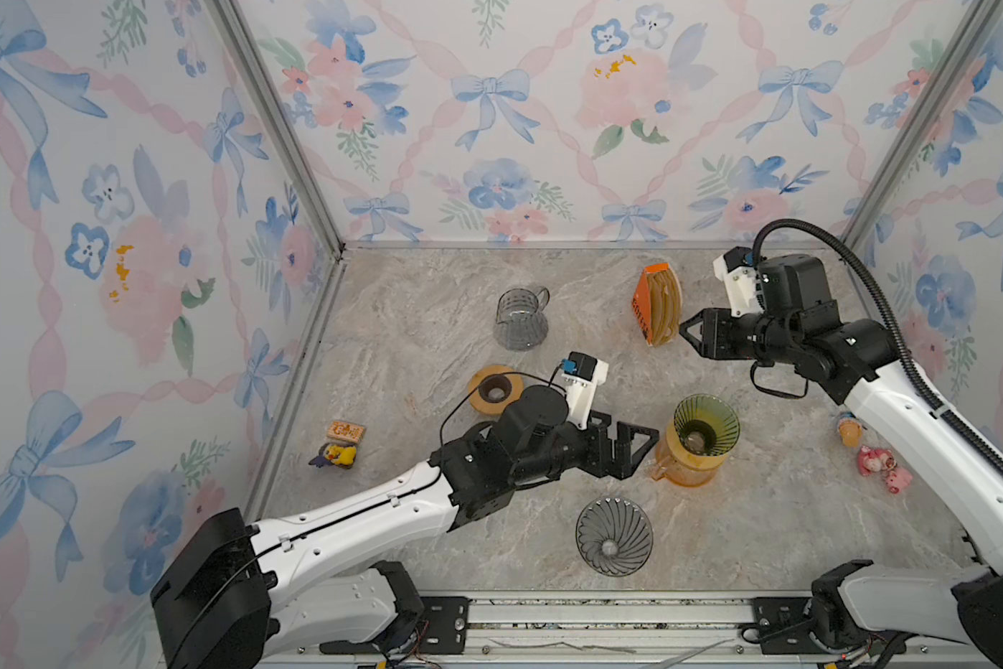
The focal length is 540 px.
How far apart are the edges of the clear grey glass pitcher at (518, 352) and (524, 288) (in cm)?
12.6
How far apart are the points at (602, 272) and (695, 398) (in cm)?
45.9
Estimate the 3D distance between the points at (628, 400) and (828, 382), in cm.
48.1
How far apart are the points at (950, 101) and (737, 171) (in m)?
0.382
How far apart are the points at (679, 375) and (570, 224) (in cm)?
43.8
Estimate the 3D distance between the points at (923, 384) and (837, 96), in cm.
72.1
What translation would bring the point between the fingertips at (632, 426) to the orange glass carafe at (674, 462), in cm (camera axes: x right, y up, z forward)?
7.8, -7.9, 9.8
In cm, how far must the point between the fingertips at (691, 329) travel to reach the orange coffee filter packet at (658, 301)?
26.4
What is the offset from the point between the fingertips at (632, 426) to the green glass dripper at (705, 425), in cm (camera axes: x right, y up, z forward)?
13.0, -2.3, 10.6
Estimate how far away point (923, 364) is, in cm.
103.3
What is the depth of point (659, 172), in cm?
114.7
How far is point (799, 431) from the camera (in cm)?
96.0
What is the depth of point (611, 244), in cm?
129.1
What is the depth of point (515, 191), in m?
1.178
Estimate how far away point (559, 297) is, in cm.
115.8
